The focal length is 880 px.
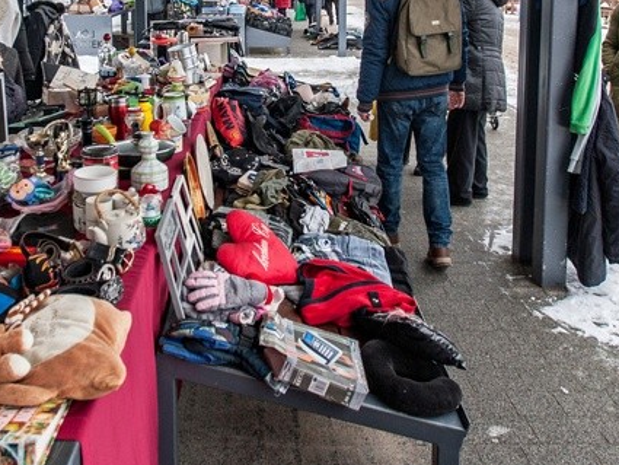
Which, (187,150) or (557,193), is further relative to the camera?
(557,193)

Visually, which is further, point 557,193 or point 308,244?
point 557,193

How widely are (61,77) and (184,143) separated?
194 cm

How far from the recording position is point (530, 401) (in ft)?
12.6

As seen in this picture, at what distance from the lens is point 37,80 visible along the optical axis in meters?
6.24

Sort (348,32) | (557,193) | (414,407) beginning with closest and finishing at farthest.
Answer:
1. (414,407)
2. (557,193)
3. (348,32)

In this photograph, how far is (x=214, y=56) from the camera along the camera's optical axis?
30.7 feet

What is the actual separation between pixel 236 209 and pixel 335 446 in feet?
4.41

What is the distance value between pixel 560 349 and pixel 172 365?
234cm

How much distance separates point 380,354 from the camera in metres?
3.03

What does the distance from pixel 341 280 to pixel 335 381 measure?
2.44ft

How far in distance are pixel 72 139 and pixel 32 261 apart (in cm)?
166

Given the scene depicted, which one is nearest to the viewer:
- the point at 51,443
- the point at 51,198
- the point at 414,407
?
the point at 51,443

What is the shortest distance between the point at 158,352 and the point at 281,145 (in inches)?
147

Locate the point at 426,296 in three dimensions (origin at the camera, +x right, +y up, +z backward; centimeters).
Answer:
(68, -37, -512)

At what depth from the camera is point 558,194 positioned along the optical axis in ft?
17.0

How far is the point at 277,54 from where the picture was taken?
19.8 metres

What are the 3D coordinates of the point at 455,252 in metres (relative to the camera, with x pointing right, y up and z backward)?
(0.98, -0.14, -5.94)

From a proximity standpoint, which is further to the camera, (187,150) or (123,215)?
(187,150)

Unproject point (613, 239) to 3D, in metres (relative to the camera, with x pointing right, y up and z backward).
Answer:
(1.77, -0.04, -5.11)

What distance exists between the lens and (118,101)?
4608mm

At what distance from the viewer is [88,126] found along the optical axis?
463cm

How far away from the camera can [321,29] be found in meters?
22.4
